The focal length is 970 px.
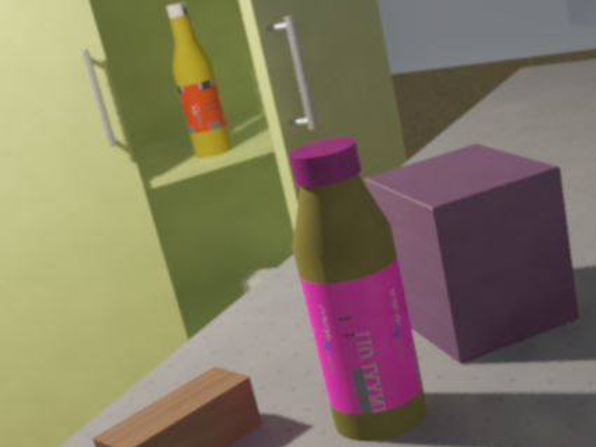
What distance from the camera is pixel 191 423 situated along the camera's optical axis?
45.7 centimetres

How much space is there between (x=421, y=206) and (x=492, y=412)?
10.9cm

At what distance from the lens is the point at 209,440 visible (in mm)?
465

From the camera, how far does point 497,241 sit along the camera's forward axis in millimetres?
491

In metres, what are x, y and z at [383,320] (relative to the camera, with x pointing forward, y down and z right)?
(0.431, 0.043, 0.038)

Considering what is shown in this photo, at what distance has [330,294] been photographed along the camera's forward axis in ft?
1.400

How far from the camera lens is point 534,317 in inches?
20.05

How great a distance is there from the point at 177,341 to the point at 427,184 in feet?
3.468

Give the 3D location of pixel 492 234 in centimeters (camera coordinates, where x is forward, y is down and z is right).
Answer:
(49.0, 0.6, 9.9)

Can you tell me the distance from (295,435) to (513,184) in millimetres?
166

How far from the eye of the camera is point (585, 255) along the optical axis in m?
0.601

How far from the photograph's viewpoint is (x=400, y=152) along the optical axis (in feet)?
5.171

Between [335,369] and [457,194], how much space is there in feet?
0.370

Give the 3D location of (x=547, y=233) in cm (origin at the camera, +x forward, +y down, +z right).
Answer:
(50.0, 0.5, 12.9)

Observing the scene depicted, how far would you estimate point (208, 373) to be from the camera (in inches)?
19.46

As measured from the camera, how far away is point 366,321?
1.406ft
